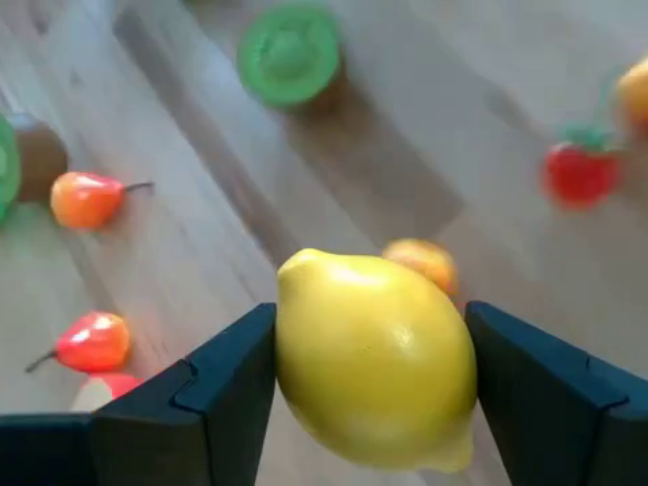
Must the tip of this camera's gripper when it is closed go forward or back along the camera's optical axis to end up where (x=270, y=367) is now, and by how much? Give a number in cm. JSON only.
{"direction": "back", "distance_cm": 1.8}

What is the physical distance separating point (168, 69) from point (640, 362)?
0.891 ft

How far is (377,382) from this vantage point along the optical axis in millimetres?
81

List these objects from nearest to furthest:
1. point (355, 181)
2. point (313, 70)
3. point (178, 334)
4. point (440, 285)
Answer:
point (440, 285), point (313, 70), point (355, 181), point (178, 334)

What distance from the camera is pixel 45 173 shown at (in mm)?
246

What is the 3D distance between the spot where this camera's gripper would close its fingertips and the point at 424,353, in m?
0.026

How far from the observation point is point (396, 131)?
203 mm

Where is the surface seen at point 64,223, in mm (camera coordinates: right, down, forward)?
(-140, -11, 238)

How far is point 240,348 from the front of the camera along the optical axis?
78 mm

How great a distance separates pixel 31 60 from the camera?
29.5 cm

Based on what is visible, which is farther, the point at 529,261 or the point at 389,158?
the point at 389,158

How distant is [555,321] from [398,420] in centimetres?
11.8

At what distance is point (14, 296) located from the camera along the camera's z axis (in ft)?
0.883

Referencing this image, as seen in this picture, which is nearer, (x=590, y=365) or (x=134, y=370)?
(x=590, y=365)

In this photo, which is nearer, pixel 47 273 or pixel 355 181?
pixel 355 181

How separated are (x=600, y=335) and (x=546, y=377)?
11.9 cm

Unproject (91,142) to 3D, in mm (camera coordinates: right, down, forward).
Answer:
(-140, -61, 266)

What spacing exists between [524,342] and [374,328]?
1.09 inches

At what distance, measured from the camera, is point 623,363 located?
0.160 meters

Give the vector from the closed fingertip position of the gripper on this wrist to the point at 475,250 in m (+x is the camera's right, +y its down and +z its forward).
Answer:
(0.051, -0.016, 0.075)

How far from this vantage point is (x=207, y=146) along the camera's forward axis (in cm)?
23.7

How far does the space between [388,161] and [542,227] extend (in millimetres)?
72

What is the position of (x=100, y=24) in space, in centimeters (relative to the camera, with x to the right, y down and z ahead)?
(-14.1, -13.8, 27.8)

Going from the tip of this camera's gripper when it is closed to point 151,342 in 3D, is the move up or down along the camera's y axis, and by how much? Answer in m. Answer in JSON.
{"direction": "down", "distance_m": 0.034}

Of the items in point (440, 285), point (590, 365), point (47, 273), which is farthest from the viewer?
point (47, 273)

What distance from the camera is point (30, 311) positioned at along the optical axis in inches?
10.36

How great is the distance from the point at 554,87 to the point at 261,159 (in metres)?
0.139
